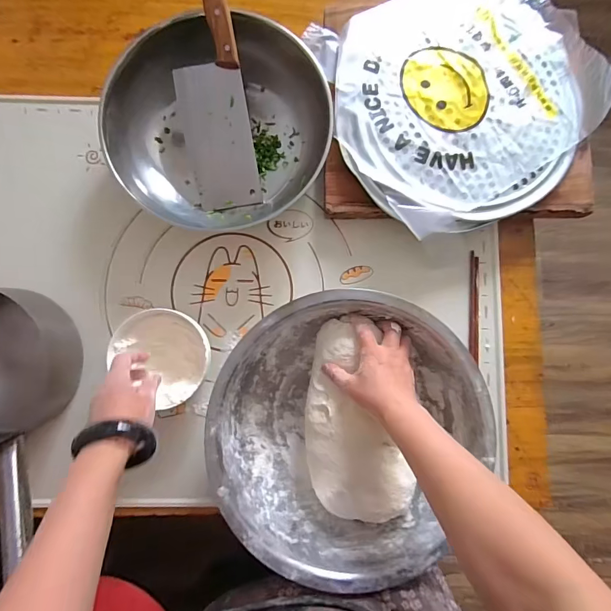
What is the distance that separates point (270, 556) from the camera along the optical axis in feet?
1.533

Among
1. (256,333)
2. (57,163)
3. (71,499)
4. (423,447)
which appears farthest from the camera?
(57,163)

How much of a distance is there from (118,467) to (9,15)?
725mm

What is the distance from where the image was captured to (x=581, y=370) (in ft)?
3.543

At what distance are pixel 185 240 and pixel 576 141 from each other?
22.99 inches

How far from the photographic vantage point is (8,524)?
485 millimetres

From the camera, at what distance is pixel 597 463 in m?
1.074

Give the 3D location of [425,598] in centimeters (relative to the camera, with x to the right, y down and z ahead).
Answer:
(14.0, 33.8, 46.7)

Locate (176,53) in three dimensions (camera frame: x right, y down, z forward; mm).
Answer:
(-186, -367, 557)

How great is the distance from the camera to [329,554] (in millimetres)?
503

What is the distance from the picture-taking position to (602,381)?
1077 mm

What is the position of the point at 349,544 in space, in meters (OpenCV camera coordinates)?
(0.058, 0.304, 0.517)

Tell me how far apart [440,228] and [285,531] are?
0.445 m

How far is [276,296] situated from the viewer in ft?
1.919

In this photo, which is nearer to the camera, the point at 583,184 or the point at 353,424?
the point at 353,424

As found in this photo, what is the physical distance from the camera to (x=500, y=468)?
0.564 meters

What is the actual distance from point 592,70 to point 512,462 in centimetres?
56.7

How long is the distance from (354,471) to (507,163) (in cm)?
46.7

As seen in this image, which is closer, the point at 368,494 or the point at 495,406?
the point at 368,494

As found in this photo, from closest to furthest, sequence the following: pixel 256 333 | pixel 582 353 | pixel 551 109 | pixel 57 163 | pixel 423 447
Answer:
pixel 423 447 → pixel 256 333 → pixel 551 109 → pixel 57 163 → pixel 582 353

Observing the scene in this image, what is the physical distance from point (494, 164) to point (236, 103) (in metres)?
0.374

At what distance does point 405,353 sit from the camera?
1.645ft

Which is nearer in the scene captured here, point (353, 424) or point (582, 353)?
point (353, 424)
